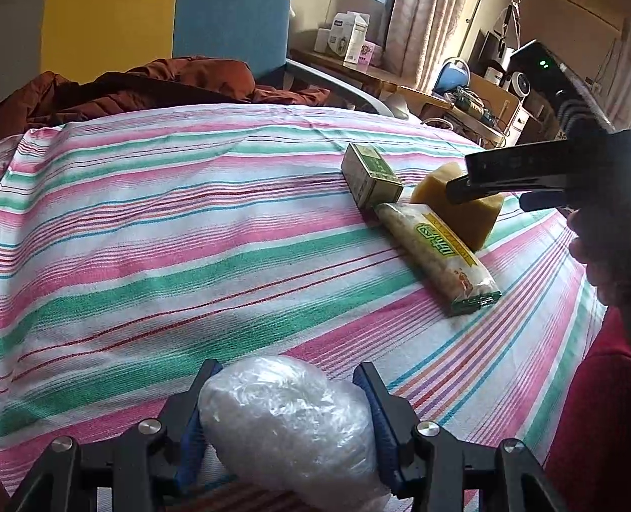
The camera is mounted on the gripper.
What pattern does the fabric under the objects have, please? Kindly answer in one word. Striped
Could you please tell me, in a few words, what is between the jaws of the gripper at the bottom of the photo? A crumpled, translucent plastic bundle
closer to camera: the spot at (305,286) or the spot at (220,361)? the spot at (220,361)
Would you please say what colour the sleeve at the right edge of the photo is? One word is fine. Red
distance camera the striped cloth seen at (143,247)
A rough figure will do. 15 centimetres
For my depth test, please say which of the spot at (485,184) and the spot at (294,56) is the farther object. the spot at (294,56)
Estimate depth: the spot at (242,273). A rough figure will do. 16 centimetres
